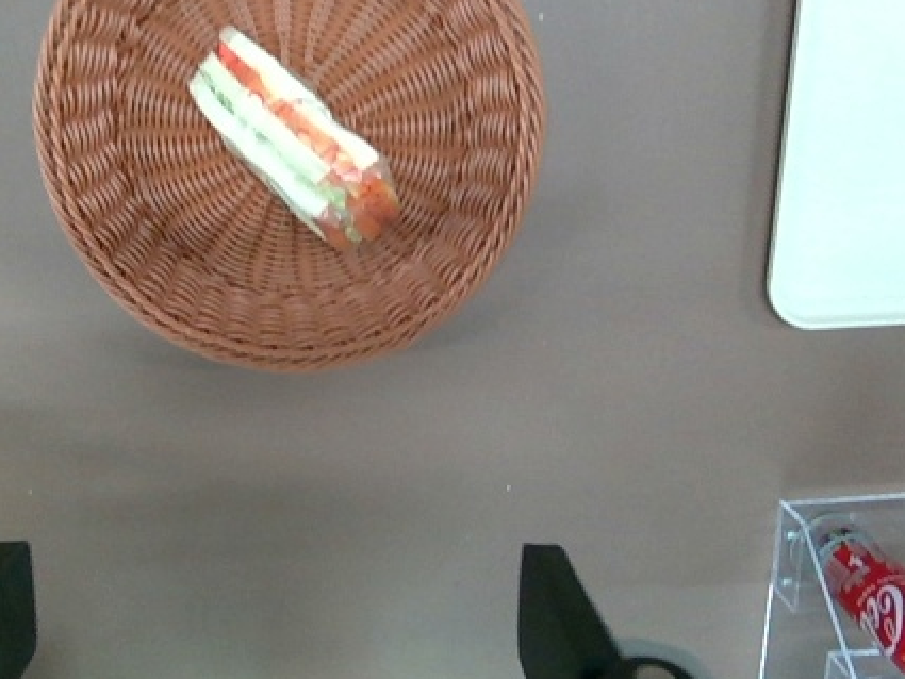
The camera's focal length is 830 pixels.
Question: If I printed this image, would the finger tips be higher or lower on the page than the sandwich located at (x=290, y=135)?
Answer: lower

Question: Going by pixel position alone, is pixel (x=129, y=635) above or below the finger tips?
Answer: below

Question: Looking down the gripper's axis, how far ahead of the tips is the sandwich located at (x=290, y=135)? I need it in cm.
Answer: 28.6

